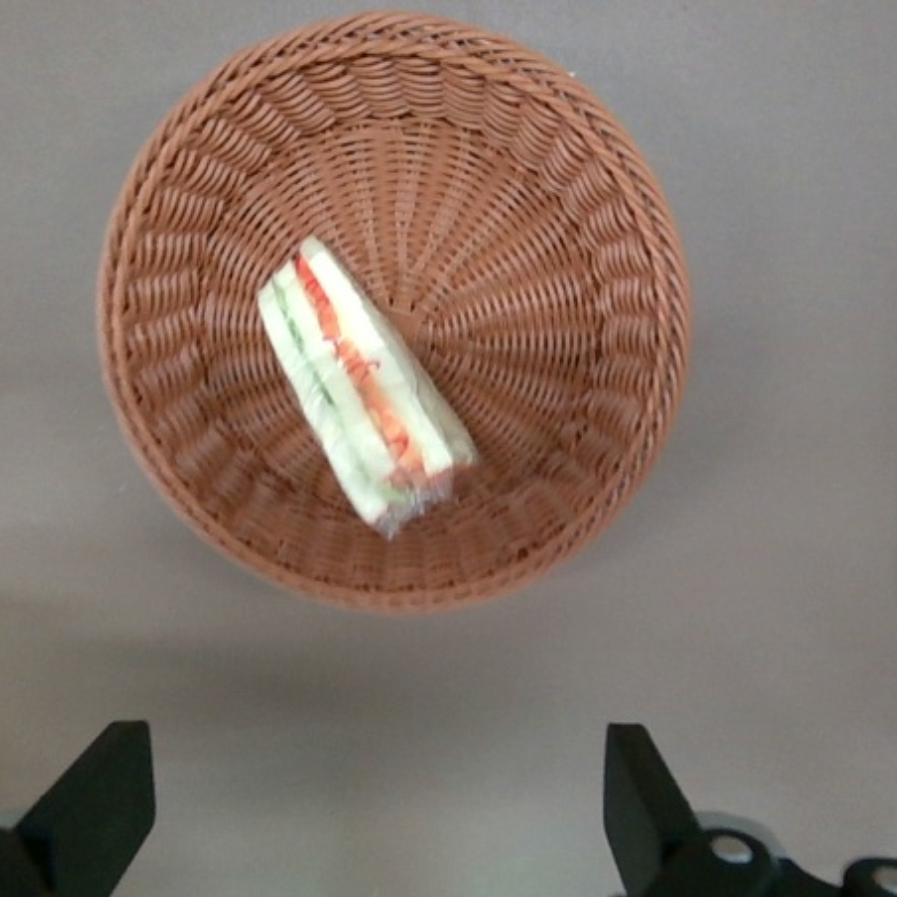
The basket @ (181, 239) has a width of 28.9cm.
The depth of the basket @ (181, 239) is 39.1cm.
